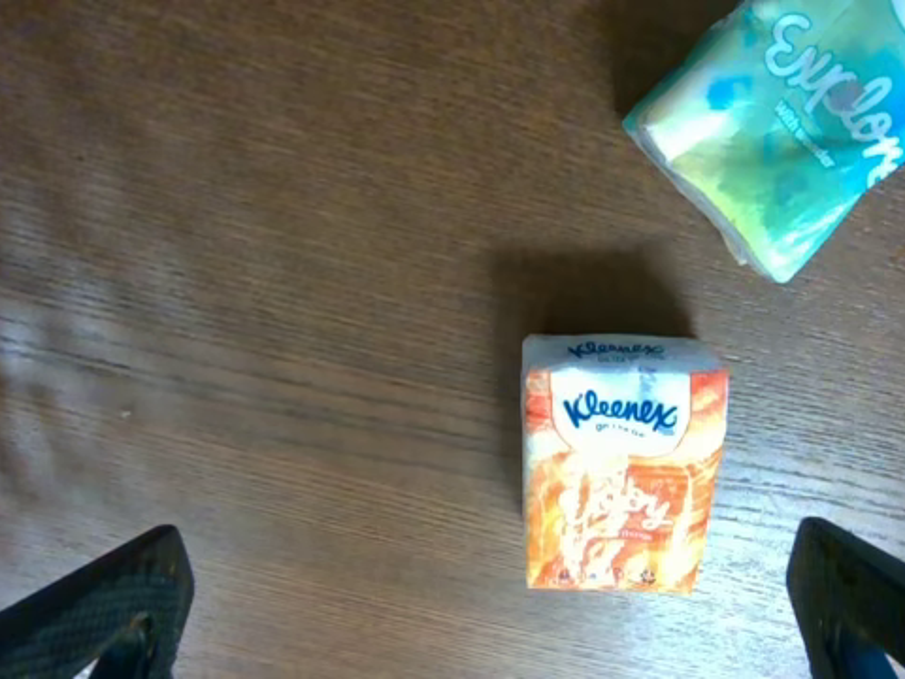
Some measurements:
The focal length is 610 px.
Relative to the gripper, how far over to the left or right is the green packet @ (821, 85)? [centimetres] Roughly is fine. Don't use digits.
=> right seven centimetres
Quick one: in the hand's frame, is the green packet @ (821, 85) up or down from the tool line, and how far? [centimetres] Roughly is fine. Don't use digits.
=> up six centimetres
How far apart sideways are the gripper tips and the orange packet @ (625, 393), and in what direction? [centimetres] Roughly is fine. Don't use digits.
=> right three centimetres
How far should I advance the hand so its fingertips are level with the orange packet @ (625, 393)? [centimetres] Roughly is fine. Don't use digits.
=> six centimetres
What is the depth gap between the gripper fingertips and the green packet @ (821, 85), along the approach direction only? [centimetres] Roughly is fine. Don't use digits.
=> seven centimetres
